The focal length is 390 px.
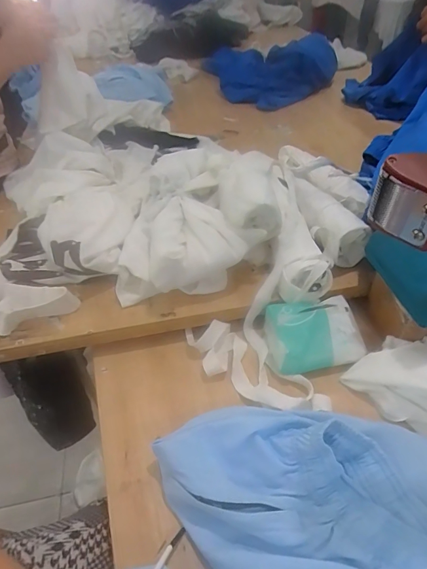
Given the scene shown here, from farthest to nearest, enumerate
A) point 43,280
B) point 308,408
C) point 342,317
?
point 43,280 > point 342,317 > point 308,408

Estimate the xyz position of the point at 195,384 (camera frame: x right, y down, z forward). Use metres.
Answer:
(-0.024, 0.134, 0.524)

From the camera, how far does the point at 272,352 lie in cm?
52.7

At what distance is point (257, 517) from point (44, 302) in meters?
0.37

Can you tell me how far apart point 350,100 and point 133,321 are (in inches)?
36.62

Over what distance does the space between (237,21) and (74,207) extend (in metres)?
1.50

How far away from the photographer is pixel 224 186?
617 millimetres

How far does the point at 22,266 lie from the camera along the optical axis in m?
0.61

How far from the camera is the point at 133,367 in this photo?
0.55 meters

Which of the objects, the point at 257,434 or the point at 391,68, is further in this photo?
the point at 391,68

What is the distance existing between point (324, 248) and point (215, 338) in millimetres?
220

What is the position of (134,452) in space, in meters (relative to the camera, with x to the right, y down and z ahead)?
(-0.093, 0.199, 0.464)

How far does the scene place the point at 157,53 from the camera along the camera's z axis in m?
2.11

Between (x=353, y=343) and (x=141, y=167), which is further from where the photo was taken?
(x=141, y=167)

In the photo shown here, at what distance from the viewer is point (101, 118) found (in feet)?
2.99

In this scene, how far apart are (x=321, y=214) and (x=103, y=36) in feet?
5.22

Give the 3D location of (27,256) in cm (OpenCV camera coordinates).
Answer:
(-31.2, -4.8, 65.2)

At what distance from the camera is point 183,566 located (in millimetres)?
381

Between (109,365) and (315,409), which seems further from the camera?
(109,365)

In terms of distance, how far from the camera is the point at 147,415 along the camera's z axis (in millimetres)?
500

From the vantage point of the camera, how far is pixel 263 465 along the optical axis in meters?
0.42

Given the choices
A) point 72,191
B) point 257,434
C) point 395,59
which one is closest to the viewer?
point 257,434

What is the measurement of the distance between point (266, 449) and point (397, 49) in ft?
3.24
